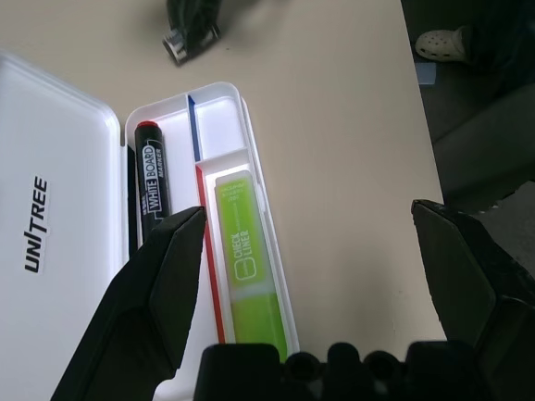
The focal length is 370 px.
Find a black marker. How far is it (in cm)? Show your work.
Position in the image: (152, 186)
Opposite edges: (138, 182), (167, 180)
Apparent size = sqrt((167 - 138)**2 + (182 - 180)**2) = 29 px
True size ~ 1.8 cm
Distance from the camera = focal length * true size / apparent size = 370 * 1.8 / 29 = 23.0 cm
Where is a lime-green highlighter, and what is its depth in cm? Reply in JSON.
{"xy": [247, 269], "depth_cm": 20.2}
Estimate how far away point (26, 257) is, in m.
0.182
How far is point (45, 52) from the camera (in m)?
0.333
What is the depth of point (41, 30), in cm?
35.0
